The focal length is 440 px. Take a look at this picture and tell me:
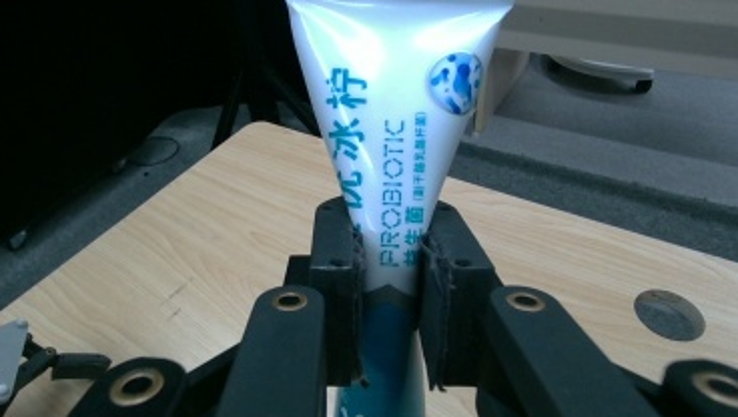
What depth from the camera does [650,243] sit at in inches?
16.95

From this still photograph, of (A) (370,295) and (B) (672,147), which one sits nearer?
(A) (370,295)

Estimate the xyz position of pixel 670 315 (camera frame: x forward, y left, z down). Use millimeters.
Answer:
(376, -252, 90)

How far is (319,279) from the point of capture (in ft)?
0.249

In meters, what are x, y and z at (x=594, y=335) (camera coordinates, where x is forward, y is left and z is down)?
(0.366, -0.184, 0.104)

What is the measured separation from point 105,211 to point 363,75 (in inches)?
64.54

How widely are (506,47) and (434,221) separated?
4.683ft

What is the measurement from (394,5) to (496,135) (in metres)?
1.575

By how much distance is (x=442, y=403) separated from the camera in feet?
1.097

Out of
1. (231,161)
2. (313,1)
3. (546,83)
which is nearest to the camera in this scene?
(313,1)

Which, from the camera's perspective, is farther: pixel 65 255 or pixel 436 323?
pixel 65 255

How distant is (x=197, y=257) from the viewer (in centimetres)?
46.0

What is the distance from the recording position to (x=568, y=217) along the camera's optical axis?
0.464m

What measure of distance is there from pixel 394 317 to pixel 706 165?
1643 millimetres

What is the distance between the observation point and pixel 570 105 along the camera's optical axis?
1.669 meters

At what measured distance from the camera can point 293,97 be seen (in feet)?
5.262

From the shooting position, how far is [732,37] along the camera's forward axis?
1.077 m

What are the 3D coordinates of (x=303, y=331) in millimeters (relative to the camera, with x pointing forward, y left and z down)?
(63, 10, 18)

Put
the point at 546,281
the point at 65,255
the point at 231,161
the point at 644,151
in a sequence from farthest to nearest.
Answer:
the point at 644,151, the point at 65,255, the point at 231,161, the point at 546,281

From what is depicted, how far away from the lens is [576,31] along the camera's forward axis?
1236mm

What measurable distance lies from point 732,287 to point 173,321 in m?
0.500

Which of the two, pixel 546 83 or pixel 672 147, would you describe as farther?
pixel 546 83

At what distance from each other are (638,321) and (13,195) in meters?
1.557
